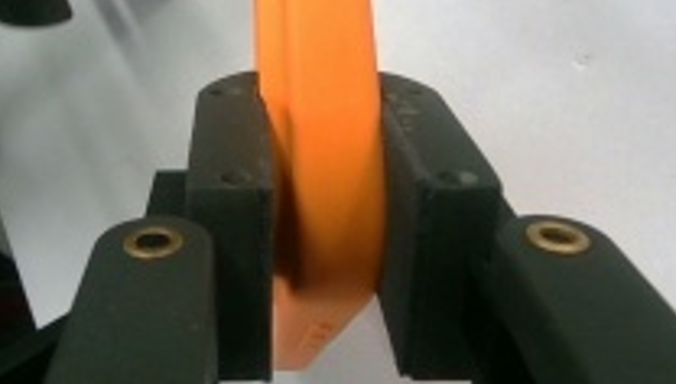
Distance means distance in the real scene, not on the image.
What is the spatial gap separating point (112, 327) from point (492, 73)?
21.6cm

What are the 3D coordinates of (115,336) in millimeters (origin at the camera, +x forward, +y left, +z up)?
(60, 19, -13)

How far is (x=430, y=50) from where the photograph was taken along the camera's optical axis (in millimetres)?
272

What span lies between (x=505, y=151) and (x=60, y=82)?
248mm

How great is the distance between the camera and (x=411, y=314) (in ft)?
0.277

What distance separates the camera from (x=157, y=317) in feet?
0.207

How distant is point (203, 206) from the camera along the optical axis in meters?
0.077

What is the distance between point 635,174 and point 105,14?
278 millimetres

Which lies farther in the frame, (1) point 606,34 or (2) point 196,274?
(1) point 606,34

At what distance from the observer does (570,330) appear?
0.209 feet

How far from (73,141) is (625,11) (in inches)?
10.19

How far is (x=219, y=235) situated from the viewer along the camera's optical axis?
7.9cm

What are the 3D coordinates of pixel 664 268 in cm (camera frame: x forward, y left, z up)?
(21.4, -9.3, -2.1)

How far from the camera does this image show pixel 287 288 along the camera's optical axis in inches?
3.90

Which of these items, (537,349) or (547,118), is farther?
(547,118)

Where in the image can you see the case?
(320, 37)

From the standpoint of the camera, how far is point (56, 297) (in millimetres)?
321

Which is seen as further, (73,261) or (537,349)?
(73,261)
